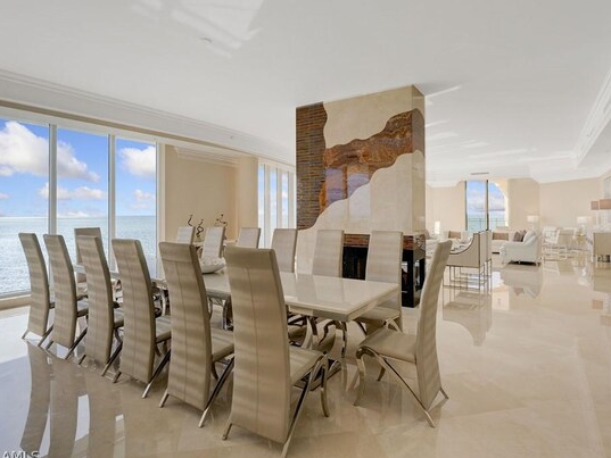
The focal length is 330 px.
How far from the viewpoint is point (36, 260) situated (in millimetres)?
3350

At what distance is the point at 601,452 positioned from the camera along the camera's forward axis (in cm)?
164

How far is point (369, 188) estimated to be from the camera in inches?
186

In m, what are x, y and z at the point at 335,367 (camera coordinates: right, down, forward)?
(0.24, 1.10, 2.63)

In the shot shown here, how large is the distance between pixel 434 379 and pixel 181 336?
162 cm

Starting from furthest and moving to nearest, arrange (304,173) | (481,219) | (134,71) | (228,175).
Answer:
(481,219)
(228,175)
(304,173)
(134,71)

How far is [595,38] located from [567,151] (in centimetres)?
691

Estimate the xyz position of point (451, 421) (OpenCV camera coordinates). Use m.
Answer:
(0.87, 1.15, 1.95)

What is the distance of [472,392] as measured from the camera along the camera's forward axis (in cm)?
225

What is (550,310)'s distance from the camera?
4.05 metres

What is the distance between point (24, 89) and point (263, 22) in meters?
3.58

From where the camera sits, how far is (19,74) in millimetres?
4362

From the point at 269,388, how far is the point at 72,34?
3.85 metres

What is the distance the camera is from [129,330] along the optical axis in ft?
8.18

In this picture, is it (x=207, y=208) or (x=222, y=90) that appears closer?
(x=222, y=90)

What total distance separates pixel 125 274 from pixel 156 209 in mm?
4546

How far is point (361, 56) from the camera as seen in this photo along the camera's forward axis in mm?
3635

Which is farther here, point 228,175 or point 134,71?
point 228,175

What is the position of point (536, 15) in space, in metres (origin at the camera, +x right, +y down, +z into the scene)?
(2.05, -1.90, 2.79)

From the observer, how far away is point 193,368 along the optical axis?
6.84 feet

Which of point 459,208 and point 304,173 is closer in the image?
point 304,173

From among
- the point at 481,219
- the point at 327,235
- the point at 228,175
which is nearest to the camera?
the point at 327,235

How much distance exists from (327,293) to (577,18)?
3.31m
